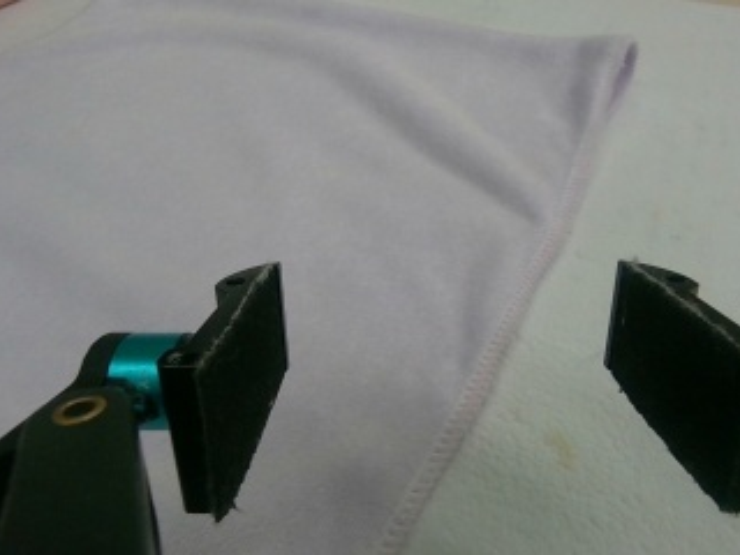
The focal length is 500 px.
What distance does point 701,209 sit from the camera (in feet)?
0.615

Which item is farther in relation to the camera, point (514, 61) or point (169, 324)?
point (514, 61)

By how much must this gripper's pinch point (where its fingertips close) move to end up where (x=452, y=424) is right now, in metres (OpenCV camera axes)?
(0.010, 0.034, 0.033)

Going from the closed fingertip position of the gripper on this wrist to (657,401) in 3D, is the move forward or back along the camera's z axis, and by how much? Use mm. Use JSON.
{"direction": "back", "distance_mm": 27}

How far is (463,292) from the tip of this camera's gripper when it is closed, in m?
0.065

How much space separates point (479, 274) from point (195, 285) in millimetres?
105

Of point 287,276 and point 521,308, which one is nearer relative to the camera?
point 521,308

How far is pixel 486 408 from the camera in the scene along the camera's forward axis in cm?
14.6

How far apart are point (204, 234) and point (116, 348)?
0.134m

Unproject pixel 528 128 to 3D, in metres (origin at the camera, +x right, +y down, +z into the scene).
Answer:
(0.074, -0.069, 0.230)

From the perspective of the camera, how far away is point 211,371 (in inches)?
2.88

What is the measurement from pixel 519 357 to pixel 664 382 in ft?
0.241

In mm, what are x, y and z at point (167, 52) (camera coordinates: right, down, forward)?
(-128, -143, 323)

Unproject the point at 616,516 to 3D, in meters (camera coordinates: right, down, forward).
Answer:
(0.063, 0.061, 0.124)

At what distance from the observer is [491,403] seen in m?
0.147

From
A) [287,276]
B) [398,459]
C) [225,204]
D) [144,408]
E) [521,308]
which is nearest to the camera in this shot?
[144,408]

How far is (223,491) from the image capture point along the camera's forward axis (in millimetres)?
75

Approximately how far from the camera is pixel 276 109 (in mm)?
263

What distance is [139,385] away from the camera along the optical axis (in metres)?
0.075

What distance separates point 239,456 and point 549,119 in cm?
21.2

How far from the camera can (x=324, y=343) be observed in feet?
0.549

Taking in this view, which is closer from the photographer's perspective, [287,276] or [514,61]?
[287,276]

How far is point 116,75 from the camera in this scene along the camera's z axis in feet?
1.015

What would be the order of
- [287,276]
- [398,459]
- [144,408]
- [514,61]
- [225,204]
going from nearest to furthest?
[144,408] → [398,459] → [287,276] → [225,204] → [514,61]

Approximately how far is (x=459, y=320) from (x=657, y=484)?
0.238 feet

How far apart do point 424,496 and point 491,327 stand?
2.29 inches

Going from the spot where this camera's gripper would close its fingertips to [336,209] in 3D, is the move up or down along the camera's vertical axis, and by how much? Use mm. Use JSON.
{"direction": "up", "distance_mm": 37}
